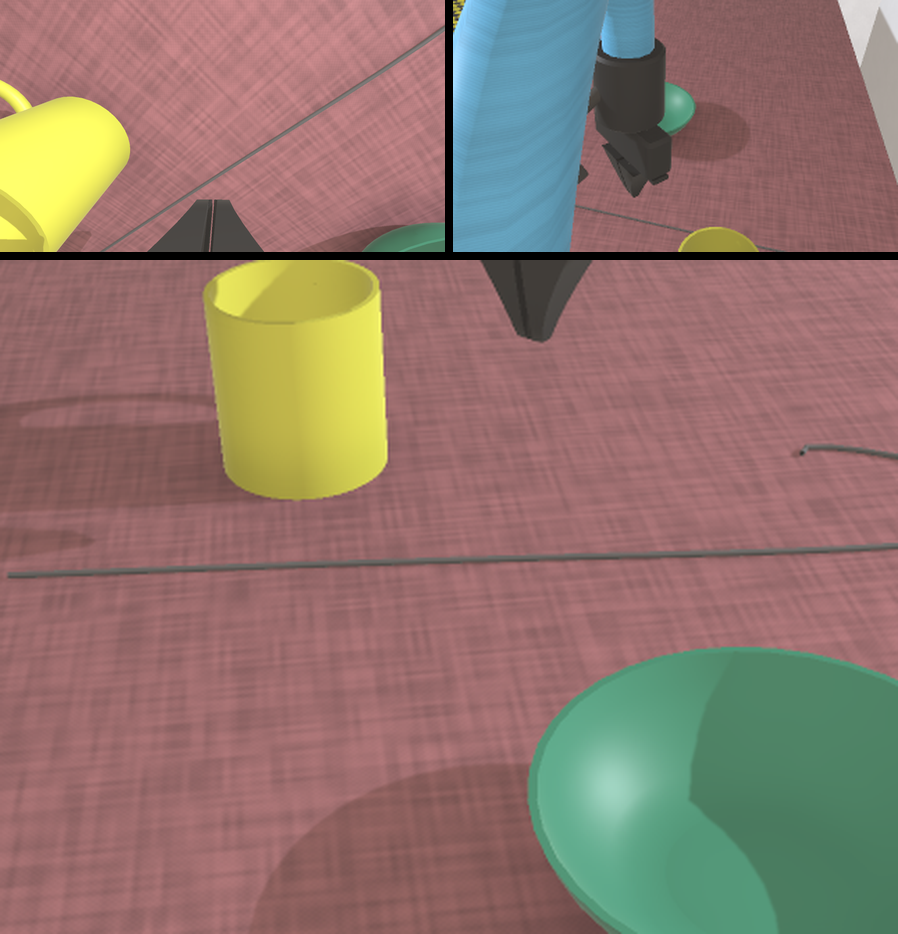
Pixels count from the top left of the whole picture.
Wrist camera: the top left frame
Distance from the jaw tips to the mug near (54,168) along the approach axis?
roughly 0.024 m
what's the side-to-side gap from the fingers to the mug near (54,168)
left: 0.089 m
